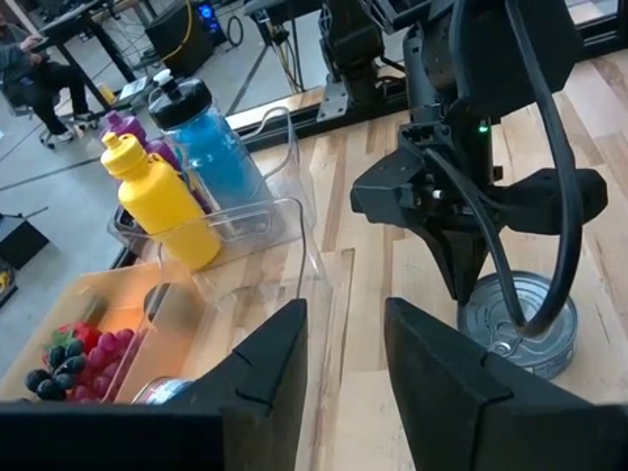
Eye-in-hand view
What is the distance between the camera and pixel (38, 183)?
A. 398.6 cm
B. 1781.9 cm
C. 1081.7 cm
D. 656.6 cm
A. 398.6 cm
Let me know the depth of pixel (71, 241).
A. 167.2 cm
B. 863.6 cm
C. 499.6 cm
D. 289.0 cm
D. 289.0 cm
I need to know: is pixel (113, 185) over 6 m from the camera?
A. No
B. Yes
A. No
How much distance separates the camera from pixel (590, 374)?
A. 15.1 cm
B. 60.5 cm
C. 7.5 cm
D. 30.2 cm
D. 30.2 cm
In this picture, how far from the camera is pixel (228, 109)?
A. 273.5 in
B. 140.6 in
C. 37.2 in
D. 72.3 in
B. 140.6 in
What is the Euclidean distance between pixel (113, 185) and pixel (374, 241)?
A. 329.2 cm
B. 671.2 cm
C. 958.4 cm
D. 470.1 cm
A. 329.2 cm
